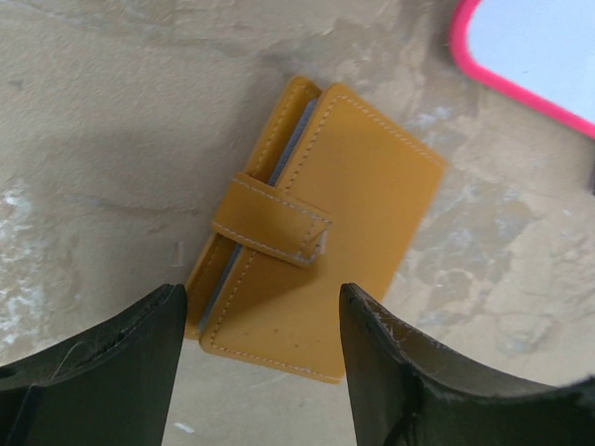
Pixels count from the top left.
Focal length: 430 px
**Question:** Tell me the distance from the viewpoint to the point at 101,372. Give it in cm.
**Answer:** The point at 101,372 sits about 8 cm away.

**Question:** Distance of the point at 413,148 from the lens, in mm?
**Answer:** The depth is 164 mm.

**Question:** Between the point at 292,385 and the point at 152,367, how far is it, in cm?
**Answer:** About 10 cm apart.

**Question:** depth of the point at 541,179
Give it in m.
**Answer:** About 0.23 m.

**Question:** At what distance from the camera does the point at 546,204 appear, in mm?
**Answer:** It's roughly 240 mm from the lens.

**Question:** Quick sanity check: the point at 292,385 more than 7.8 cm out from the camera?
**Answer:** yes

